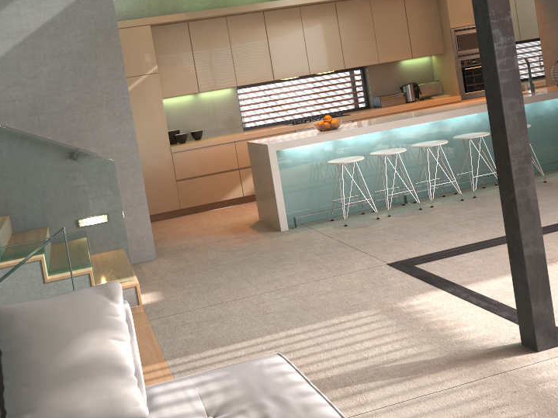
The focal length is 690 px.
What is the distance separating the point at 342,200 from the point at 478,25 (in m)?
4.14

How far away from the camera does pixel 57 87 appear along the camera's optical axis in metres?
6.21

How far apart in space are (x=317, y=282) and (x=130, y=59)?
449 centimetres

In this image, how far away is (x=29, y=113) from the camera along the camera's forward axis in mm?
6160

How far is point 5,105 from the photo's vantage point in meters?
6.09

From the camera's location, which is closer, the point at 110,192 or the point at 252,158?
the point at 110,192

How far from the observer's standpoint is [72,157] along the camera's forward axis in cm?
507

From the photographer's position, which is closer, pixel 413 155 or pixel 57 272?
pixel 57 272

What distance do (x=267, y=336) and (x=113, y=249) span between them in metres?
1.61

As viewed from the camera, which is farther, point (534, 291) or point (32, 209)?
point (32, 209)

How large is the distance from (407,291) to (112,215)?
222cm

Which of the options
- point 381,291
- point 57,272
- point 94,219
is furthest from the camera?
point 94,219

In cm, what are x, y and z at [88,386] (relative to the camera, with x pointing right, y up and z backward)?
(-66, -61, -243)

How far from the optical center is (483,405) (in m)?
3.13

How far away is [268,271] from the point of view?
18.6 feet

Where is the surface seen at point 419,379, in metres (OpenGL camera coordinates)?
(0.66, -0.80, -3.45)

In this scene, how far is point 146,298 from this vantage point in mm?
5440

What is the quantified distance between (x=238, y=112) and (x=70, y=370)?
731 centimetres

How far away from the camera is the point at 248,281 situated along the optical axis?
5493 mm

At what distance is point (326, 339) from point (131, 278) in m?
1.87

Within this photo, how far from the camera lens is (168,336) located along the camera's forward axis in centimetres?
451

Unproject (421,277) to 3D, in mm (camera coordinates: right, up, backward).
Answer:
(988, -464, -4951)

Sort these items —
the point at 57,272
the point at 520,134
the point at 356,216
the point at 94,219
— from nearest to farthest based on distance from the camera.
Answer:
the point at 57,272 < the point at 520,134 < the point at 94,219 < the point at 356,216
